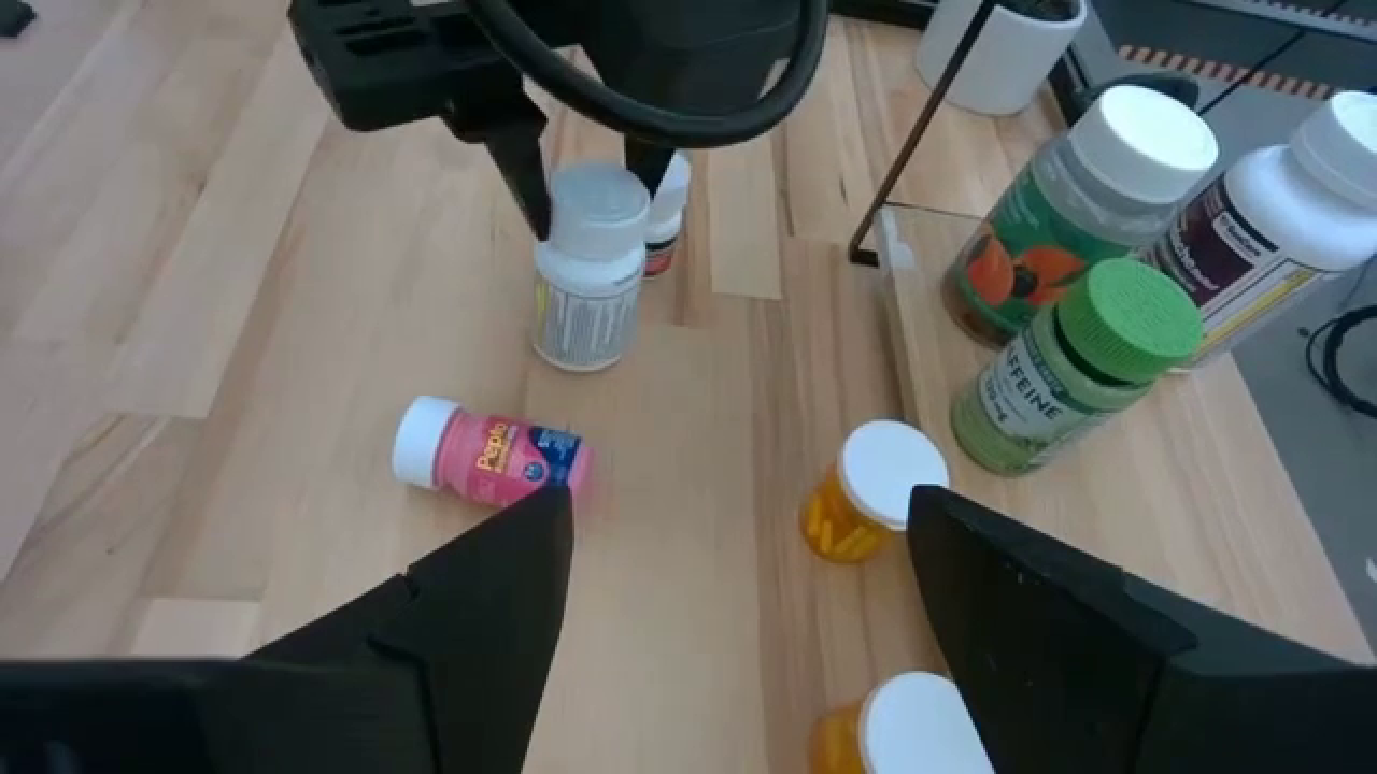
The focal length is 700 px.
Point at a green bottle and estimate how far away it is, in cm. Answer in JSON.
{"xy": [1102, 342], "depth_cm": 24.1}
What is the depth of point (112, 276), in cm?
33.2
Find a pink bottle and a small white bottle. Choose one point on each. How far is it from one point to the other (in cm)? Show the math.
Pink bottle: at (495, 459), depth ≈ 28.1 cm
Small white bottle: at (590, 259), depth ≈ 29.4 cm
Difference across the image ≈ 9.1 cm
Depth difference = 29.4 - 28.1 = 1.3 cm
Total distance = sqrt(difference across the image^2 + depth difference^2) = sqrt(9.1^2 + 1.3^2) = 9.2 cm
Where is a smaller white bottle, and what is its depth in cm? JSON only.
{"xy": [672, 224], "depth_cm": 35.7}
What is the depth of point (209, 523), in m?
0.283
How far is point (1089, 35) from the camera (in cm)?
56.4
